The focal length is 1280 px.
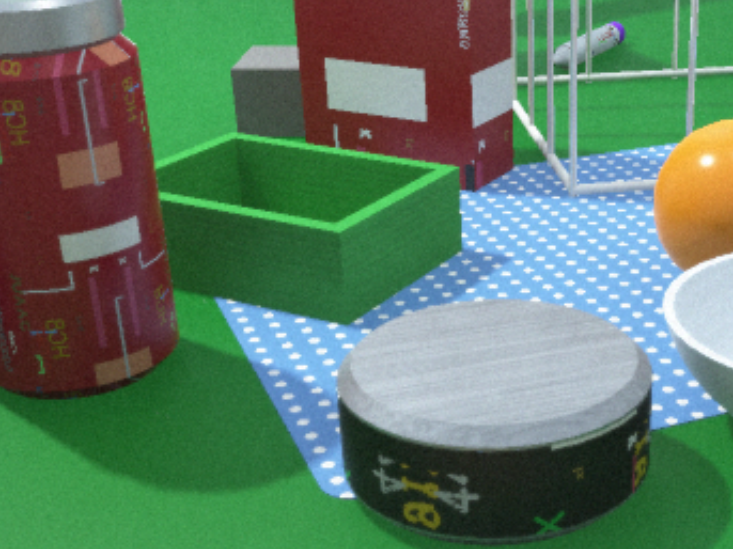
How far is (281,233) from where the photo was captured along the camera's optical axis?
453 millimetres

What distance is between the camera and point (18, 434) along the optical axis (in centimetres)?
39.5

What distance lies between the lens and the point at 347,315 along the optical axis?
45.0 cm

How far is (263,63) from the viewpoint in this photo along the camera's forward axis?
67.2 centimetres

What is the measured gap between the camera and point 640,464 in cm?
32.9

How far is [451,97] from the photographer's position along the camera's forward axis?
56.7 centimetres

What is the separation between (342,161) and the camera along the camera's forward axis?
52.2 cm

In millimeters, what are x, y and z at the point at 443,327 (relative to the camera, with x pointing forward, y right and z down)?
(361, 22, 15)

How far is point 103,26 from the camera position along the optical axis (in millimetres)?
384

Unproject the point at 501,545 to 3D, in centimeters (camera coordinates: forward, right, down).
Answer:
(32.0, 3.4, 6.9)

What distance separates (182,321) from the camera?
0.465 metres
